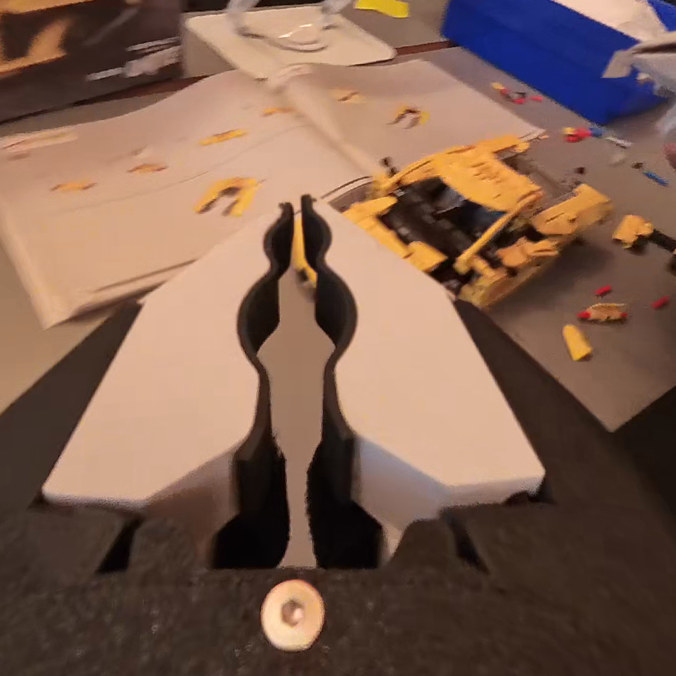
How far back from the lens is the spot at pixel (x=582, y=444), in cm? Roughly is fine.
About 8 cm
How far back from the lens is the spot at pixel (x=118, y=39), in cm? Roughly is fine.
About 41 cm
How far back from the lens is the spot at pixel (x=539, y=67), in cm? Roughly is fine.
About 62 cm
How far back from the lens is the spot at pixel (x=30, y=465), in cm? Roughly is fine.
About 7 cm
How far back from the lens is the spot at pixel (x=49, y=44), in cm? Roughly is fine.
About 37 cm
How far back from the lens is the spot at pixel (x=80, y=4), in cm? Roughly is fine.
About 36 cm
